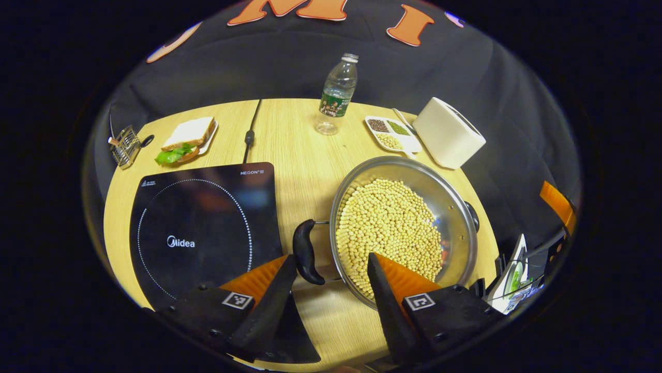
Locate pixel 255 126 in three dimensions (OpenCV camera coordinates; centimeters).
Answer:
(-18.3, -17.8, 34.6)

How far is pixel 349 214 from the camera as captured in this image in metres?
0.244

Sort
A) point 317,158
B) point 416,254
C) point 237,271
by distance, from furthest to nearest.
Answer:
point 317,158 → point 416,254 → point 237,271

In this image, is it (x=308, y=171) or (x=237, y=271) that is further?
(x=308, y=171)

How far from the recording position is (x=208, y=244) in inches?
5.73

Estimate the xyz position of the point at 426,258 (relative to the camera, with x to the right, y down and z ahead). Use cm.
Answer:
(16.5, 13.2, 22.6)

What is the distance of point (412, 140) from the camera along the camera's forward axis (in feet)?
1.409

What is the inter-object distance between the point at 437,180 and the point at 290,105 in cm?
44.9

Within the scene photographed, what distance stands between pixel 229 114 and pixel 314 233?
434 mm

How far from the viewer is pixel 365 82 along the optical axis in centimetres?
45.3

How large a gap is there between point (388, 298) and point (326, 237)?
0.165 metres

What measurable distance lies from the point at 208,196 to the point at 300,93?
0.484 m

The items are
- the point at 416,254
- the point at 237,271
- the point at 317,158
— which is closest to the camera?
the point at 237,271

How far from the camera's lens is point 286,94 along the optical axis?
18.06 inches

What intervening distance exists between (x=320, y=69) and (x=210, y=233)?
0.551 meters

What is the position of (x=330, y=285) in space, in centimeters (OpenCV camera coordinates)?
(0.1, 14.6, 19.1)

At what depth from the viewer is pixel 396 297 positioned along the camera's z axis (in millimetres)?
73

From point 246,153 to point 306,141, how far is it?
13.2 cm

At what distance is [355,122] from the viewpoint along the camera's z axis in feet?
1.445

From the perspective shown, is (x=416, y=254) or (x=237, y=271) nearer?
(x=237, y=271)

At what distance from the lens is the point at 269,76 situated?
0.371 metres

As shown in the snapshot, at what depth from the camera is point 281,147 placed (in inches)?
12.64

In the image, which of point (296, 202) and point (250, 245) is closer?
point (250, 245)
